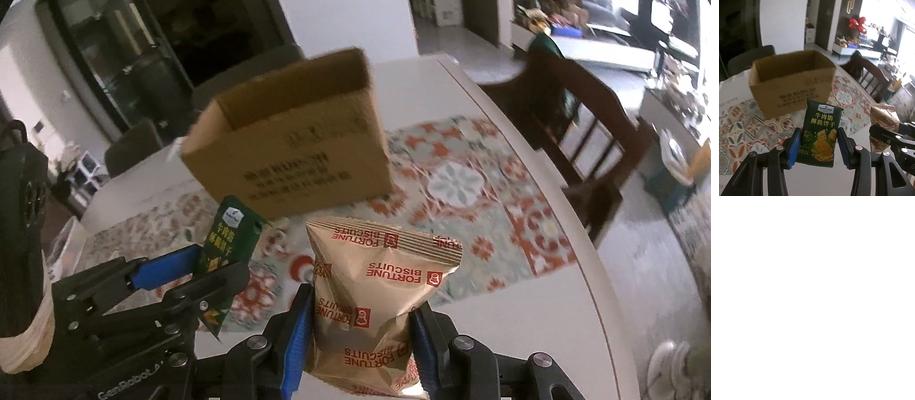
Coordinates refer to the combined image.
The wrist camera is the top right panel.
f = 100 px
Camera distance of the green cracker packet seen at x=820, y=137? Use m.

0.112 m.

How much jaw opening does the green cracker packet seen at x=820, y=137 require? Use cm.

4.3 cm.

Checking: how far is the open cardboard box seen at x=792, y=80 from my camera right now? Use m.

0.212 m.

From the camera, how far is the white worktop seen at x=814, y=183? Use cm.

19.0 cm.

